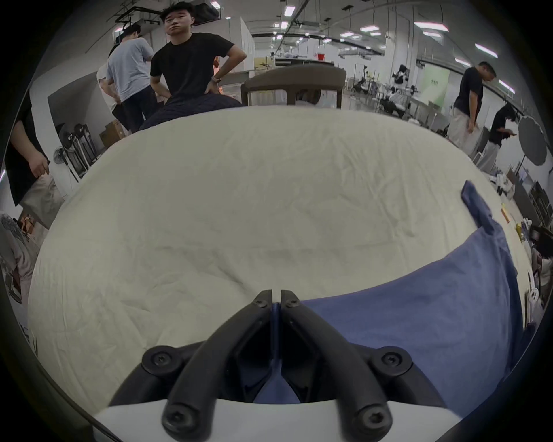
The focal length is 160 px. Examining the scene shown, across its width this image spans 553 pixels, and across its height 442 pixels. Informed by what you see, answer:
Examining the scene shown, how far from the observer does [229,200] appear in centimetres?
21.0

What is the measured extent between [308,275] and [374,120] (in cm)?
65.4

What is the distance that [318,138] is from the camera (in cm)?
32.6

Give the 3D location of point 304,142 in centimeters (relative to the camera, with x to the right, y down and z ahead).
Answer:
(5.7, -16.6, 31.3)

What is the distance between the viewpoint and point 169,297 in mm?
132

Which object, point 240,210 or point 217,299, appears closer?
point 217,299

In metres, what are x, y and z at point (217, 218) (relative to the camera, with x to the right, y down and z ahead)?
(-0.073, -0.004, 0.192)

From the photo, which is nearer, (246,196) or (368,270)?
(368,270)

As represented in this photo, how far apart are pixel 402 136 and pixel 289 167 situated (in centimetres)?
48.4

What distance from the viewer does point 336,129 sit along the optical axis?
37.4cm

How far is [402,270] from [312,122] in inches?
16.80

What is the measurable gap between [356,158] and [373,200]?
0.114m

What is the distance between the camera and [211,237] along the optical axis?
17.5 centimetres

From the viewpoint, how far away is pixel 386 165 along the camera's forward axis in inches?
10.47

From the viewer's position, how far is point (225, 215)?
7.67 inches

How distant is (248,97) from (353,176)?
101.7cm

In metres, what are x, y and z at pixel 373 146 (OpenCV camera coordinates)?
(0.232, -0.180, 0.320)

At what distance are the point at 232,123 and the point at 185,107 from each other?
77.1 centimetres

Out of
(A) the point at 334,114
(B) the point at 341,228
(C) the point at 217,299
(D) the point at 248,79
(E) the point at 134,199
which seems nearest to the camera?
(C) the point at 217,299

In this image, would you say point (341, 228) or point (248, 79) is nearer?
point (341, 228)

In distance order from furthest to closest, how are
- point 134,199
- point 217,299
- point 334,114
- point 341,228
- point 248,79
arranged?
point 248,79 → point 334,114 → point 134,199 → point 341,228 → point 217,299

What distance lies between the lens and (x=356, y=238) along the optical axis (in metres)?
0.171

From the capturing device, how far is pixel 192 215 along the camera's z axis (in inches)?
7.71
